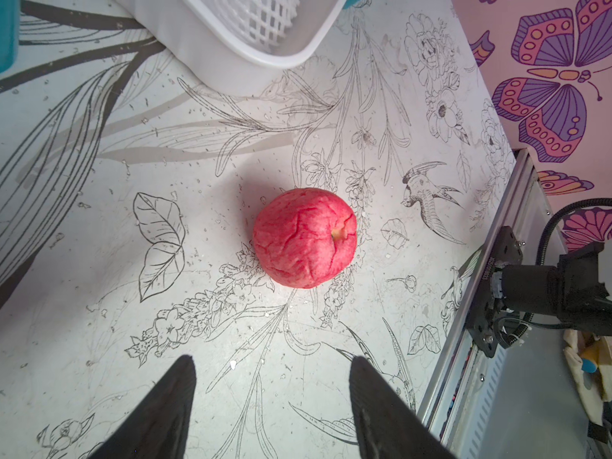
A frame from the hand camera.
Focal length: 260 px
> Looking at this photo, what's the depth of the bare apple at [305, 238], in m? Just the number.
0.159
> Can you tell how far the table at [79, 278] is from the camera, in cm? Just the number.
13.5
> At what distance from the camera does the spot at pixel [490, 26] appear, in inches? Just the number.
19.2
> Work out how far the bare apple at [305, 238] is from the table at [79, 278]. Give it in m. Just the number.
0.135
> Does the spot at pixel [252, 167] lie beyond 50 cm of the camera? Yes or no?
no
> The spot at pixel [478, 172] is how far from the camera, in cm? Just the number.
44.9
